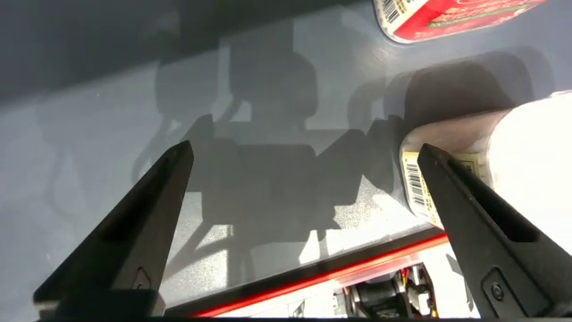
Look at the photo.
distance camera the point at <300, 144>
168 mm
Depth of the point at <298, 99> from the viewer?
167 mm
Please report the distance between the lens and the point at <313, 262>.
168 mm
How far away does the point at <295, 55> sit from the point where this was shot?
167 mm
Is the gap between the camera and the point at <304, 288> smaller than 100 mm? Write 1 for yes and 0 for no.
0
